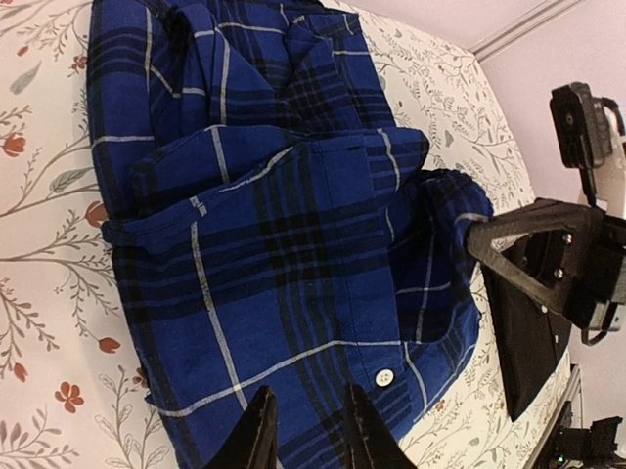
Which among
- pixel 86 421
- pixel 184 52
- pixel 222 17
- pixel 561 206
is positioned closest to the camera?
pixel 86 421

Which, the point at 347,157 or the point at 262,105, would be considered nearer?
the point at 347,157

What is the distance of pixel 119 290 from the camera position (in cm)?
13.4

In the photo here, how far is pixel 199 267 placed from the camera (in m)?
0.16

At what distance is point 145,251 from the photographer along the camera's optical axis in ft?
0.47

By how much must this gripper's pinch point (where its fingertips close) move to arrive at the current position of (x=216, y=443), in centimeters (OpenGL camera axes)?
(-4.5, -5.1, -4.0)

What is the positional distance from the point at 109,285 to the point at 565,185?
72.8 cm

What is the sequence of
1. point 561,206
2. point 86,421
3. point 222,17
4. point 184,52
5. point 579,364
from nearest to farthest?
point 86,421
point 561,206
point 184,52
point 222,17
point 579,364

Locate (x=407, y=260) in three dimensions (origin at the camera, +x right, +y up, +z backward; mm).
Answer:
(71, -22, -235)

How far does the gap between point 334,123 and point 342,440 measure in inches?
8.84

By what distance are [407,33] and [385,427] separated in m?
0.50

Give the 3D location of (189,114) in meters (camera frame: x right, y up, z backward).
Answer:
(-0.074, 0.071, -0.189)

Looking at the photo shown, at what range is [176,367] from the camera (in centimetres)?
13.5

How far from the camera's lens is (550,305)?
15.9cm

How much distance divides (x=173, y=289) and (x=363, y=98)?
245 mm

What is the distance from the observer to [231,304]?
16.1 centimetres

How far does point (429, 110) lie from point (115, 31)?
0.35 meters

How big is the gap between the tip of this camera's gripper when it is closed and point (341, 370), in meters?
0.10

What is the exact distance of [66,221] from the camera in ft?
0.51

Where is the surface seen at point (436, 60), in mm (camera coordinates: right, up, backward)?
(195, 262, -443)

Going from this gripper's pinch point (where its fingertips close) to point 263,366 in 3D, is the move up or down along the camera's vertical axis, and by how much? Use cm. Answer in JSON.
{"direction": "down", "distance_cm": 2.0}

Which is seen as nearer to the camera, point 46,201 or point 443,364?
point 46,201

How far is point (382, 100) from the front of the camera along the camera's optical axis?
1.024 feet

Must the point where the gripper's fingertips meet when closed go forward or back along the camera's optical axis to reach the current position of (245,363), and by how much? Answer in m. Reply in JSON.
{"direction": "forward", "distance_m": 0.064}

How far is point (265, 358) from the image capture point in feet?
0.54

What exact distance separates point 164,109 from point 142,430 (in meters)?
0.20
